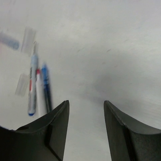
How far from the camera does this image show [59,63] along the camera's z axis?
210 mm

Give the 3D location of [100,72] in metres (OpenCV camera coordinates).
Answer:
(0.029, -0.011, 0.193)

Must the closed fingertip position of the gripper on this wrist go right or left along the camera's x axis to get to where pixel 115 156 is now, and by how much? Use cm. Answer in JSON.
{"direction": "right", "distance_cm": 1.9}

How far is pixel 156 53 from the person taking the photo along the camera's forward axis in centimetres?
16.6

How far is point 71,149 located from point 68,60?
0.155 meters

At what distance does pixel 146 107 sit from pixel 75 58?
125mm

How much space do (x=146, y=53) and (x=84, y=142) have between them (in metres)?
0.169

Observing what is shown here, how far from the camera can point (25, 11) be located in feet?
0.694

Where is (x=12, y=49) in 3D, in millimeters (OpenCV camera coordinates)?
(-117, -52, 231)

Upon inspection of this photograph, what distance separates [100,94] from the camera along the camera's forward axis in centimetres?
19.8

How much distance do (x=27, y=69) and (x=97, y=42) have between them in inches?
4.98

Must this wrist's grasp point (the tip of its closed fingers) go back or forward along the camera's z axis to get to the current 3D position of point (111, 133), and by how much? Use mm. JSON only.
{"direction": "back", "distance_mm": 42}

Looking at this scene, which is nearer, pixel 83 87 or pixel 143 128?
pixel 143 128

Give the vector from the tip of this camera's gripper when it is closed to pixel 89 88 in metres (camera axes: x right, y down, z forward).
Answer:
(0.008, -0.008, 0.053)

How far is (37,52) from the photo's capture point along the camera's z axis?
21.7 cm

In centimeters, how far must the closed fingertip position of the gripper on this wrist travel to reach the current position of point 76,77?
6.3

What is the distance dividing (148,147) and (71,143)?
0.675ft

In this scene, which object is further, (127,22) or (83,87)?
(83,87)

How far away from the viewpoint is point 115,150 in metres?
0.093

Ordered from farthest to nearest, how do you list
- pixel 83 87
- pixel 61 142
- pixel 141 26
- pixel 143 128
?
pixel 83 87
pixel 141 26
pixel 61 142
pixel 143 128

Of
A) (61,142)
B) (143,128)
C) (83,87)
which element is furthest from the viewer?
(83,87)

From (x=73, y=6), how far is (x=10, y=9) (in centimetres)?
10.9

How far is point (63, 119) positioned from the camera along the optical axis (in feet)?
0.357

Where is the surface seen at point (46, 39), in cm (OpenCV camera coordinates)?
(-5.2, -6.3, 20.9)

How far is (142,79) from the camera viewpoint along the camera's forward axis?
6.95 inches

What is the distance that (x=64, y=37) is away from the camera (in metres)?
0.200

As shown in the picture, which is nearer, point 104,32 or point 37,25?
point 104,32
